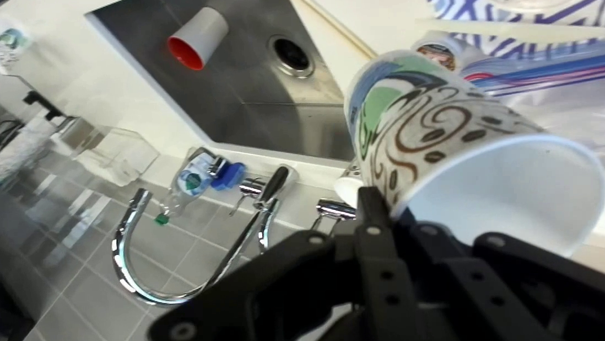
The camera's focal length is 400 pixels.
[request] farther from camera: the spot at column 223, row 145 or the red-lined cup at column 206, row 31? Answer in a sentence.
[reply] The spot at column 223, row 145 is further.
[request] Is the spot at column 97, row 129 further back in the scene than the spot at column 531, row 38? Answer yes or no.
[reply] yes
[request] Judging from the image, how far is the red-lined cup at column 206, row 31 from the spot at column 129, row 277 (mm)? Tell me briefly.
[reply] Somewhere around 519 mm.
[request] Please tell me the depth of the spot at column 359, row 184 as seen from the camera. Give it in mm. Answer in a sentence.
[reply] The spot at column 359, row 184 sits about 522 mm away.
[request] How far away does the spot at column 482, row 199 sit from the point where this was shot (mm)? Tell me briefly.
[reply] Depth: 188 mm.
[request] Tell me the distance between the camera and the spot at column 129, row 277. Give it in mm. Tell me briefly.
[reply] Maybe 745 mm.
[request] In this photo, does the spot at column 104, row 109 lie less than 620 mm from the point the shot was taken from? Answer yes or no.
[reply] no
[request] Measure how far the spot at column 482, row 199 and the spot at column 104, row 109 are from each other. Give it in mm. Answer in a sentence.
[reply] I'd say 1384 mm.
